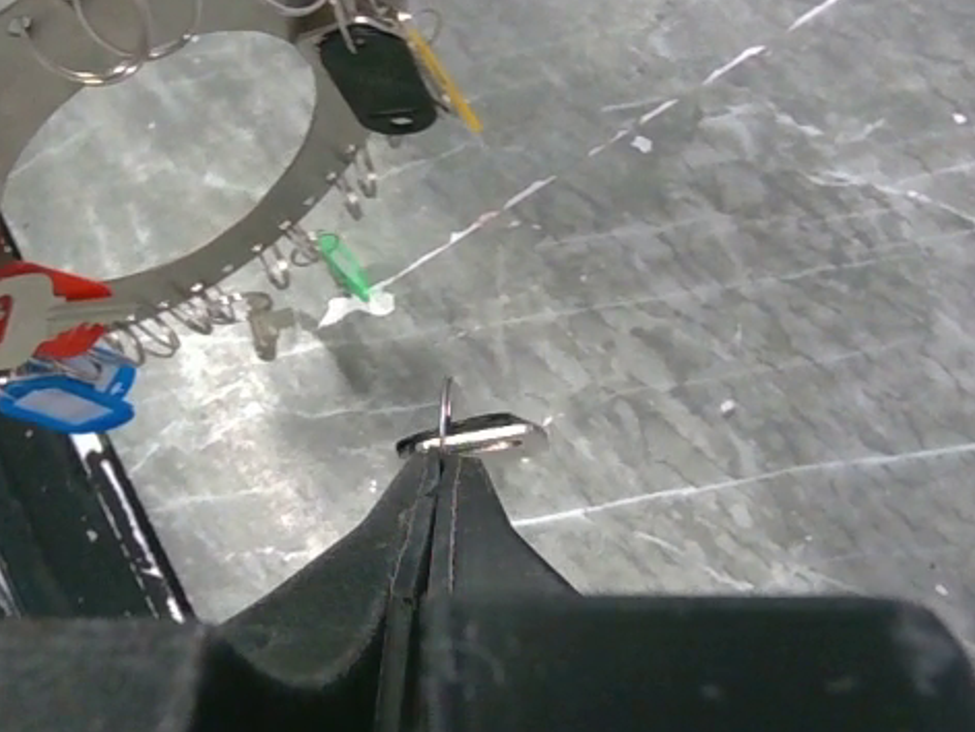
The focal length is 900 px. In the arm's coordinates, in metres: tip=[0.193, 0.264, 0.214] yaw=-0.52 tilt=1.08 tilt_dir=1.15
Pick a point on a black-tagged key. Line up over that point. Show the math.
Black-tagged key: pixel (379, 77)
Going straight down, the gripper lands at: (559, 516)
Gap right in the image ≈ -0.027 m
Gap up in the image ≈ 0.097 m
Image right, in the arm's axes = (cos(yaw), sin(yaw)) = (cos(-0.52), sin(-0.52)) = (0.868, -0.497)
Image up, in the arm's axes = (-sin(yaw), cos(yaw)) = (0.497, 0.868)
Move = gap right × image right + gap up × image up = -0.027 × (0.868, -0.497) + 0.097 × (0.497, 0.868) = (0.025, 0.098) m
Goal = tip + move = (0.193, 0.264) + (0.025, 0.098) = (0.218, 0.362) m
Distance to move = √(0.025² + 0.098²) = 0.101 m
Already lined up (within 0.02 m)? 0.101 ≥ 0.02, so no
